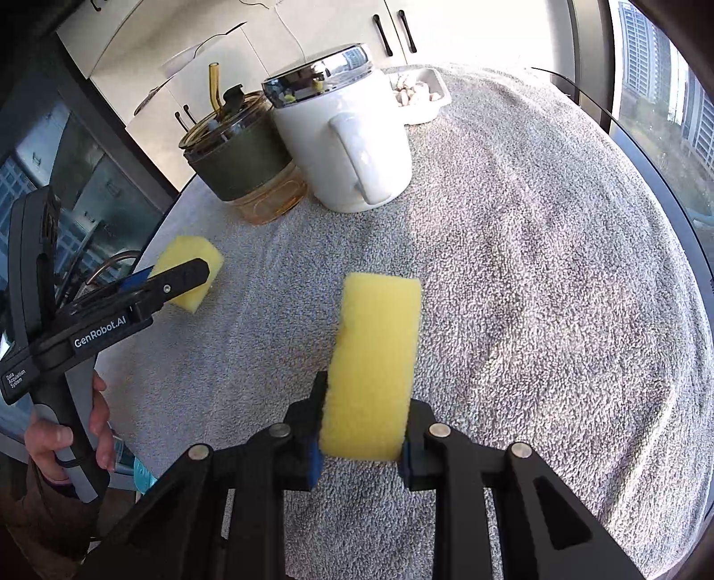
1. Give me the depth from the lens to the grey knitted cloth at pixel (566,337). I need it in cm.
11.0 cm.
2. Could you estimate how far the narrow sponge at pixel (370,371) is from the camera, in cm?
8.0 cm.
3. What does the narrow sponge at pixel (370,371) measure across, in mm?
25 mm.
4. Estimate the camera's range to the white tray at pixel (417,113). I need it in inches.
8.9 in.
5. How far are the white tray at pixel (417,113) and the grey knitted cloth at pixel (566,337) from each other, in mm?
250 mm.
